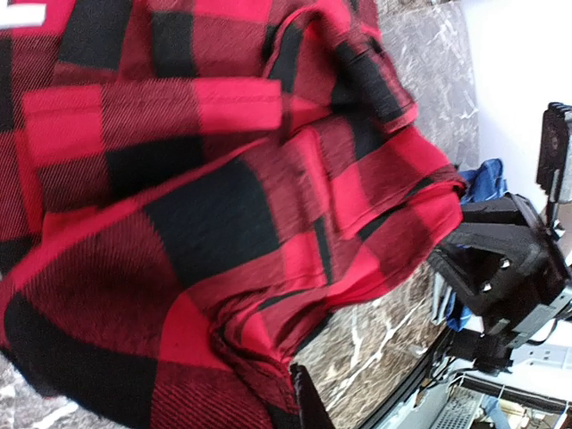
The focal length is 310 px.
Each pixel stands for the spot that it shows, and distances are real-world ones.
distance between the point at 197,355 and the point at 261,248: 1.9 inches.
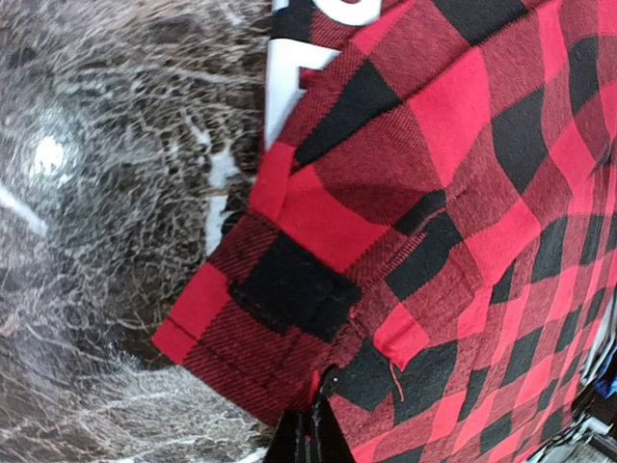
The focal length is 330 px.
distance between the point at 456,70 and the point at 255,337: 4.1 inches.
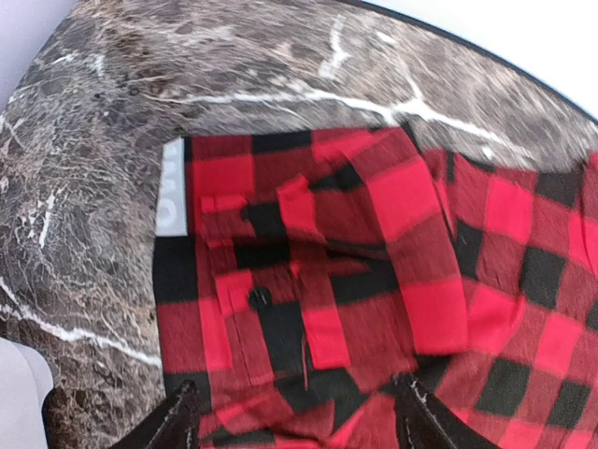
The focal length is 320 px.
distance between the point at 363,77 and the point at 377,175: 3.2 inches.
